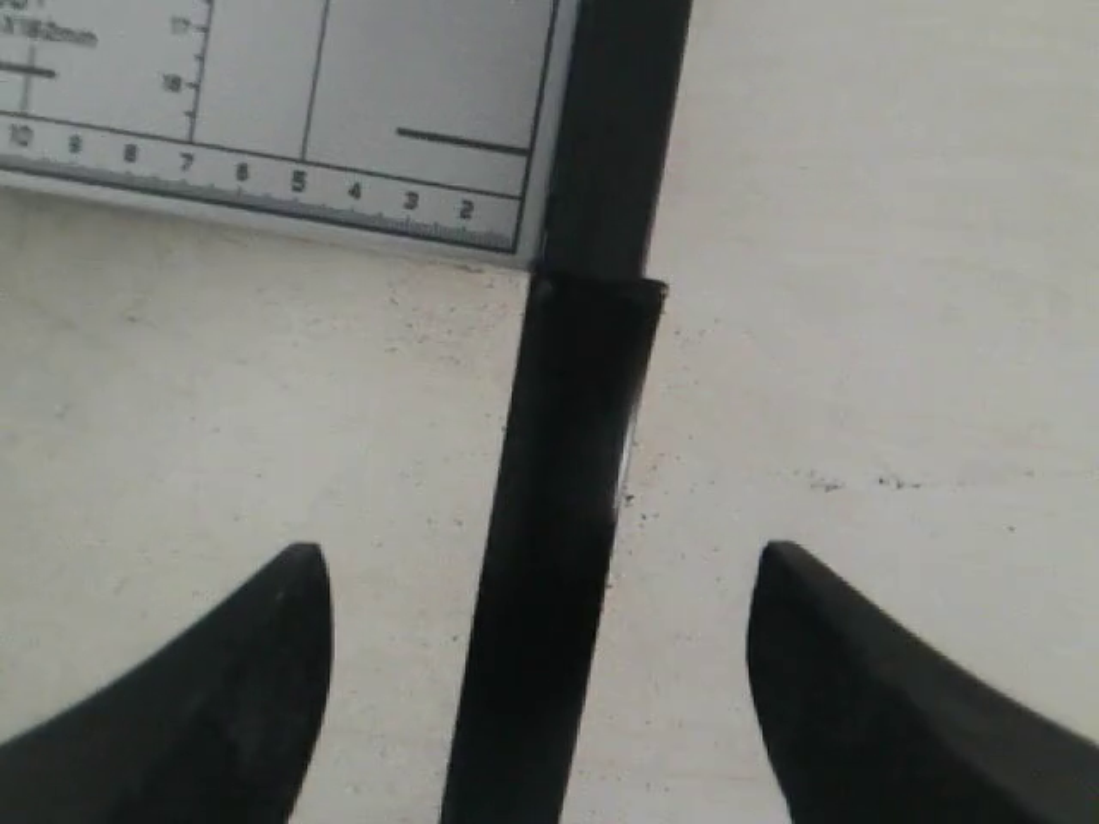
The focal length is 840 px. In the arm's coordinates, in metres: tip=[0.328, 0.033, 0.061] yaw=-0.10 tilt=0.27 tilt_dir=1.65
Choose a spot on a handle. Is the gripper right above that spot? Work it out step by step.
Handle: at (558, 569)
Going straight down, the gripper lands at: (542, 598)
Offset right in the picture ≈ 0.002 m
Offset up in the picture ≈ 0.010 m
Picture right, in the arm's axes = (cos(yaw), sin(yaw)) = (cos(-0.10), sin(-0.10)) = (0.995, -0.100)
Picture up, in the arm's axes = (-sin(yaw), cos(yaw)) = (0.100, 0.995)
Move = offset right × picture right + offset up × picture up = 0.002 × (0.995, -0.100) + 0.010 × (0.100, 0.995) = (0.003, 0.010) m
New position = tip + move = (0.328, 0.033) + (0.003, 0.010) = (0.331, 0.043) m
Distance to move = √(0.003² + 0.010²) = 0.010 m
Lined up (within 0.02 m)? 0.010 < 0.02, so yes
